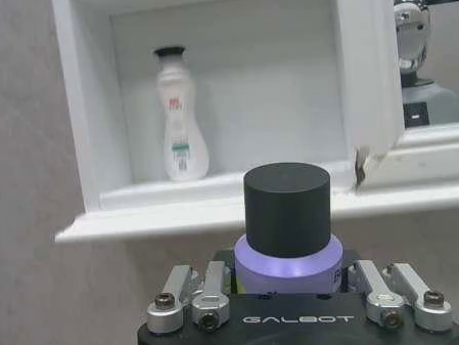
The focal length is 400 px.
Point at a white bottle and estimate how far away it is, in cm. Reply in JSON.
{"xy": [186, 153], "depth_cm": 47.1}
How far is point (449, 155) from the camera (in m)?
0.397
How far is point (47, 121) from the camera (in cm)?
56.1
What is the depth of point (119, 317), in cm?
56.3
